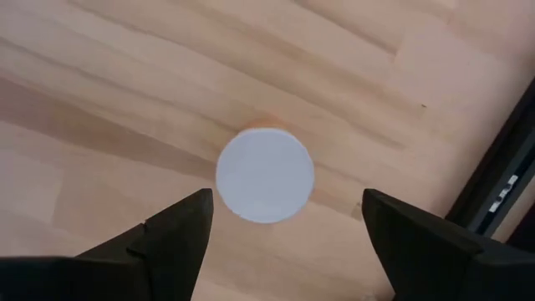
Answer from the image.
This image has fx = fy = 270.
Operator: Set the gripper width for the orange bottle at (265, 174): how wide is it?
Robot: ~0.045 meters
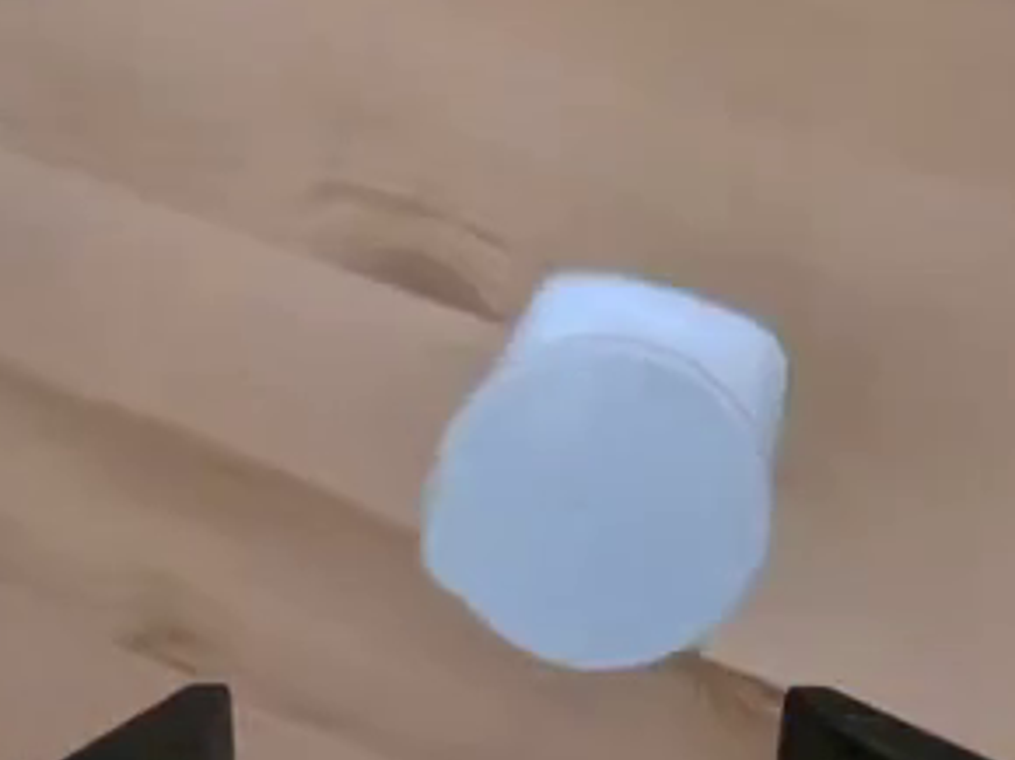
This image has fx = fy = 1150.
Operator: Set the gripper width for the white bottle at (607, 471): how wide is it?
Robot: ~0.038 meters
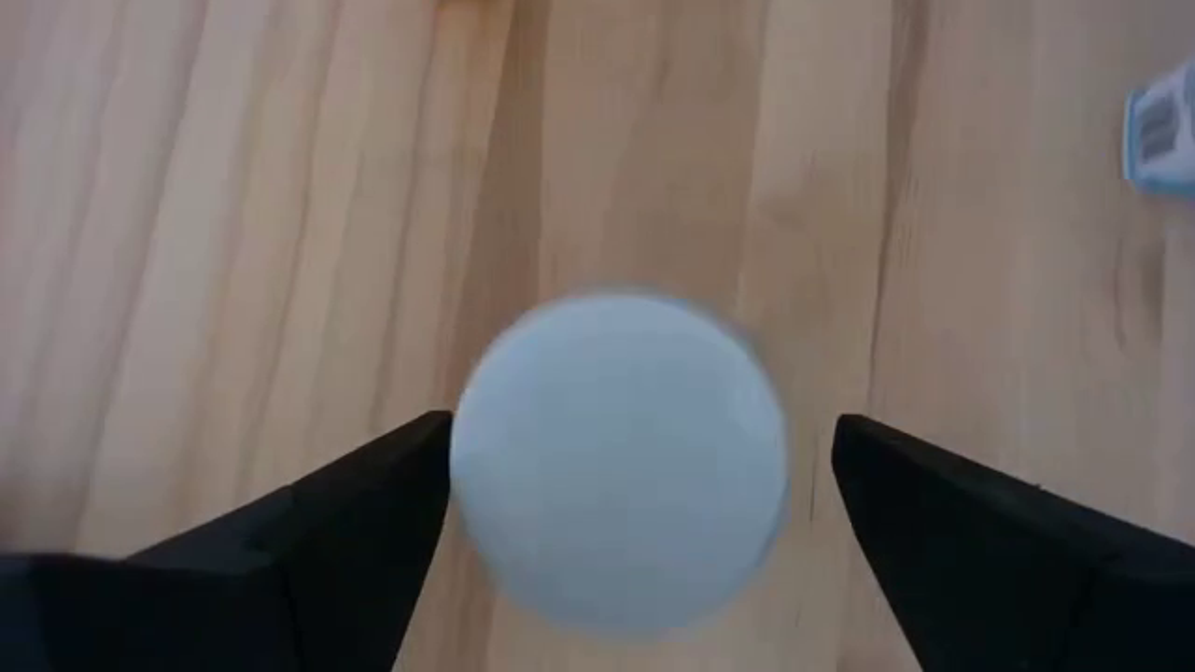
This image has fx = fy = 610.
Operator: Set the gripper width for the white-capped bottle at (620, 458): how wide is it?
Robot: ~0.047 meters
